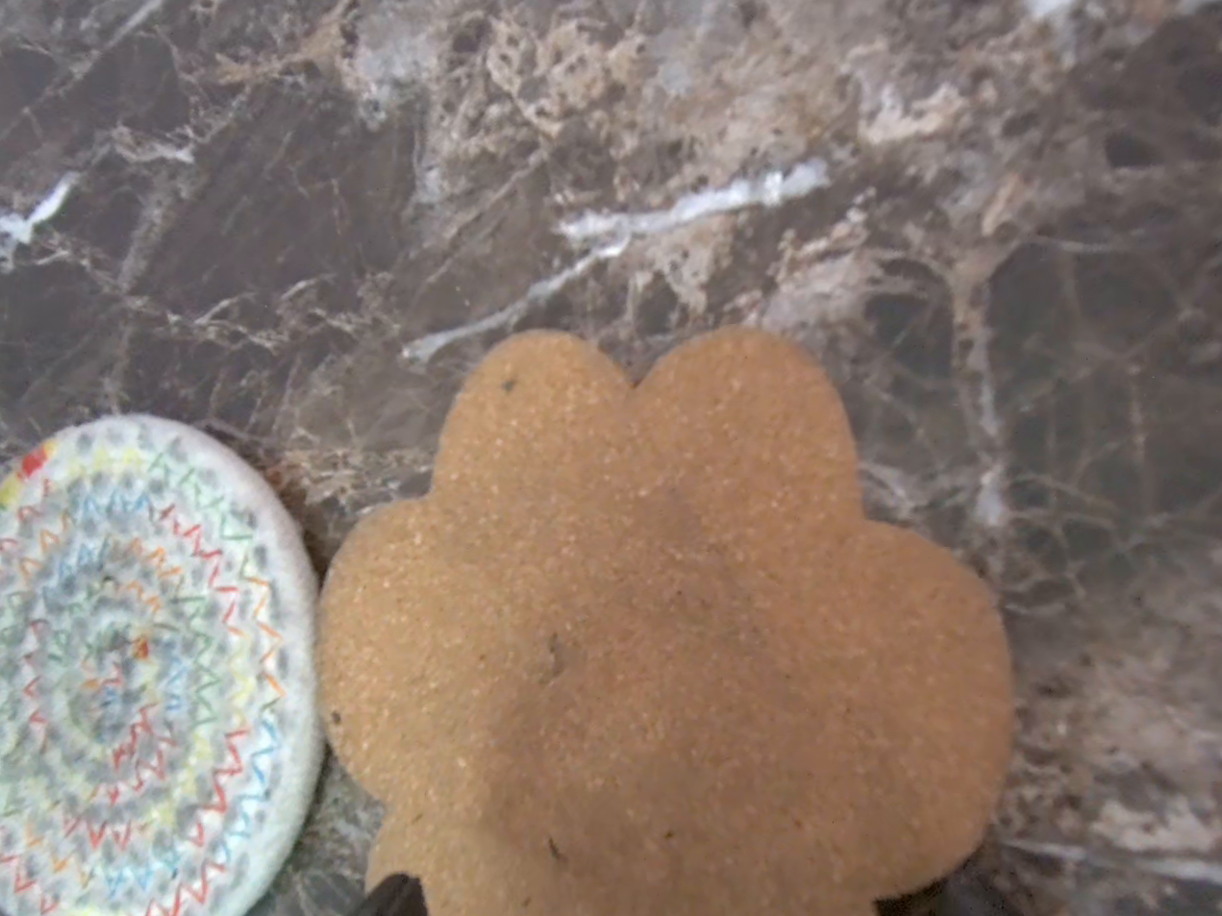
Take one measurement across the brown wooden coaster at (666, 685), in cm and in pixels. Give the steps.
Physical size ≈ 11.7 cm
Edges: (328, 725), (1010, 719)
Apparent size = √((1010 − 328)² + (725 − 719)²) = 682 px
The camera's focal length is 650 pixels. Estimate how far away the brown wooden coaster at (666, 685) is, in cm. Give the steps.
Depth = focal length × physical size ÷ apparent size = 650 × 11.7 ÷ 682 = 11.2 cm
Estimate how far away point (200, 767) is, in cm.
12.8
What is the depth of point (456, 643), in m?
0.12
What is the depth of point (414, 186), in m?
0.13
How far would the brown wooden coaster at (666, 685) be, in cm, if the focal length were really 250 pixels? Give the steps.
Depth = focal length × physical size ÷ apparent size = 250 × 11.7 ÷ 682 = 4.3 cm
